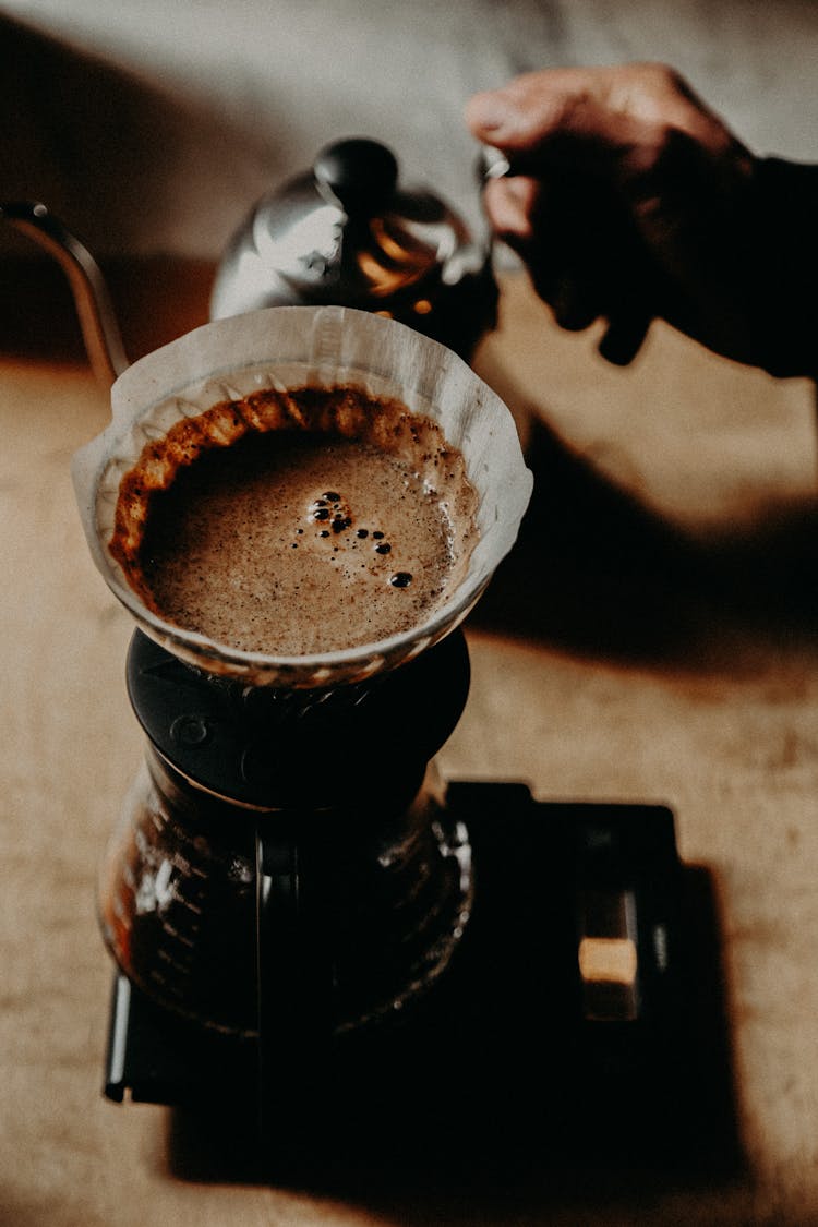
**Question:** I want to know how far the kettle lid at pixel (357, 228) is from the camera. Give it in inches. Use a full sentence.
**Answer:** The camera is separated from the kettle lid at pixel (357, 228) by 26.0 inches.

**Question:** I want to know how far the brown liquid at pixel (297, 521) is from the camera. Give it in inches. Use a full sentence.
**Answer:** The camera is separated from the brown liquid at pixel (297, 521) by 20.4 inches.

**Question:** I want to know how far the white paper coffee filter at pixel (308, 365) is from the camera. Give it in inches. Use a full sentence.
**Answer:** The camera is separated from the white paper coffee filter at pixel (308, 365) by 20.3 inches.

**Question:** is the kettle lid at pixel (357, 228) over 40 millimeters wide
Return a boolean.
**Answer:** true

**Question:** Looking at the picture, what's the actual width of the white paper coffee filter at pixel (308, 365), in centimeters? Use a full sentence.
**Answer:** To fit around the white paper coffee filter at pixel (308, 365), the fingers should spread 12.0 centimeters.

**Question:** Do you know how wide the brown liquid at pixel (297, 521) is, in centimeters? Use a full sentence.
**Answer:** Measured across, the brown liquid at pixel (297, 521) comes to 10.2 centimeters.

